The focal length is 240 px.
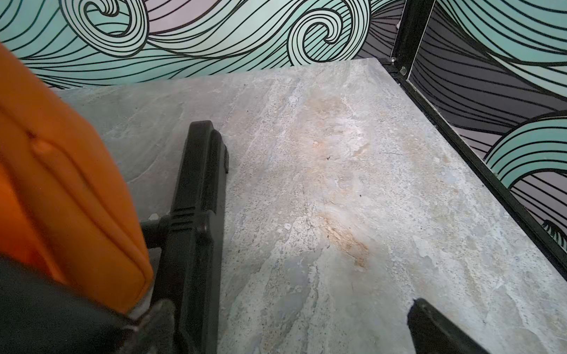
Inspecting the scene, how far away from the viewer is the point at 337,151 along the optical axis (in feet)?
0.901

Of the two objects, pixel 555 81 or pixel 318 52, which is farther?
pixel 318 52

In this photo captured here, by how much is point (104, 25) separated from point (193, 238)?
0.401 meters

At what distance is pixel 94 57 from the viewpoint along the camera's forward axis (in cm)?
40.2

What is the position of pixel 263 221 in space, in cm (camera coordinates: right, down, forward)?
(-1.8, 3.8, 21.6)

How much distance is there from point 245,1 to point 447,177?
1.217 feet

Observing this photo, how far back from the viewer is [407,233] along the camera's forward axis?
8.13 inches

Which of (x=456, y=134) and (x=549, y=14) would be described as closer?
(x=549, y=14)

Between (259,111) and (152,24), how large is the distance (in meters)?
0.234

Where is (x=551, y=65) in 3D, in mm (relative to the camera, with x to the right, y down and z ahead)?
(261, -102, 228)

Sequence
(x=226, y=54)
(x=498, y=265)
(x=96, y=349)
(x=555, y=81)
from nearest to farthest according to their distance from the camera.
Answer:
(x=96, y=349)
(x=498, y=265)
(x=555, y=81)
(x=226, y=54)

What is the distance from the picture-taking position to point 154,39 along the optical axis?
1.300 feet

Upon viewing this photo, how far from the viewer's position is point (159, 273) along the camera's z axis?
5.98 inches

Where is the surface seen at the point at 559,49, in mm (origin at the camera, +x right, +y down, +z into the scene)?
(261, -113, 221)

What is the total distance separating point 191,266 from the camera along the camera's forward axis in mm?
154

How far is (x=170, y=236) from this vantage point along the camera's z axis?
0.168m

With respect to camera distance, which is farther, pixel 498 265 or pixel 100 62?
pixel 100 62

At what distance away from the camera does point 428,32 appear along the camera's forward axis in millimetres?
383

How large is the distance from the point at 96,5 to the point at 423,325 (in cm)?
51.8

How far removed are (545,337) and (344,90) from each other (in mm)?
309

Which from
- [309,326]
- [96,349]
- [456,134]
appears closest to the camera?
[96,349]

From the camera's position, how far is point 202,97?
1.178 ft

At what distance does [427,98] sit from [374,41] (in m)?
0.142
